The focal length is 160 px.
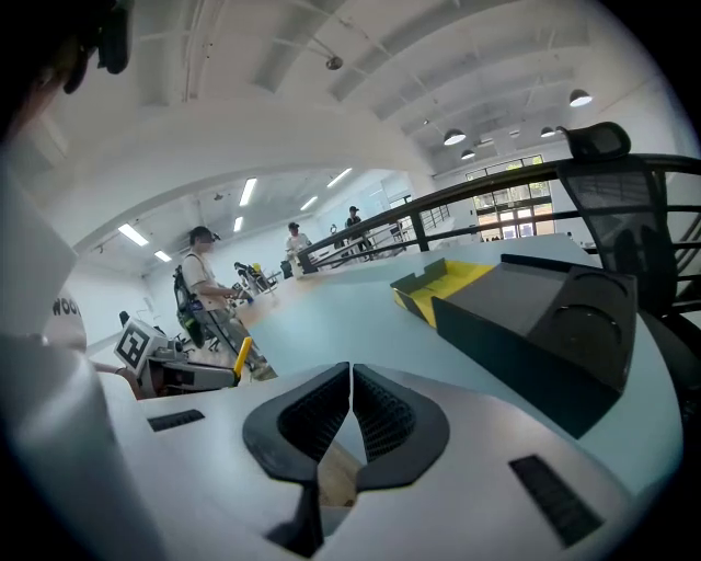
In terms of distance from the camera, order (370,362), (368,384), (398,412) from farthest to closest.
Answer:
1. (370,362)
2. (368,384)
3. (398,412)

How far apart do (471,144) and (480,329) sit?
7.079m

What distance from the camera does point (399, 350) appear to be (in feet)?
0.938

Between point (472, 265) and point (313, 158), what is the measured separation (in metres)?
3.123

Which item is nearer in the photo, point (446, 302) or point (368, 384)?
point (368, 384)

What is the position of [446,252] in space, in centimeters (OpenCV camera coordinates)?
(41.0, -12.3, 66.8)

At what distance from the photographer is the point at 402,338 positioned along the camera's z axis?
312 millimetres

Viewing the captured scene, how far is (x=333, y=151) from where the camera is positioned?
2.679 metres

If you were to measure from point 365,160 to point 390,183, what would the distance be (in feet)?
6.279

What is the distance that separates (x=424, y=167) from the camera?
4.889 meters

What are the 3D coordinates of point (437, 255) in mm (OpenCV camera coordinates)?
(368, -107, 671)

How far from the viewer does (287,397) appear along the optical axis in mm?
63

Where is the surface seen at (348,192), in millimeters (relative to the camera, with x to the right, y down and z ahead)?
(-125, -2972, 5215)

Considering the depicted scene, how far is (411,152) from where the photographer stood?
14.005 ft

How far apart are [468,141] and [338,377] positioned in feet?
23.392

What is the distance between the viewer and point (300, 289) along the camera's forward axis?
111.6 centimetres

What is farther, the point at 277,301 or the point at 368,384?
the point at 277,301

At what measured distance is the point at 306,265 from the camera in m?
1.913

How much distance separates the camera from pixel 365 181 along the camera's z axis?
4.986 m

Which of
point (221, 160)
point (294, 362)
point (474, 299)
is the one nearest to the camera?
point (474, 299)

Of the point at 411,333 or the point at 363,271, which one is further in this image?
the point at 363,271

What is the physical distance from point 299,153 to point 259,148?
26.73 inches

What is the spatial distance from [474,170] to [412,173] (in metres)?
2.913
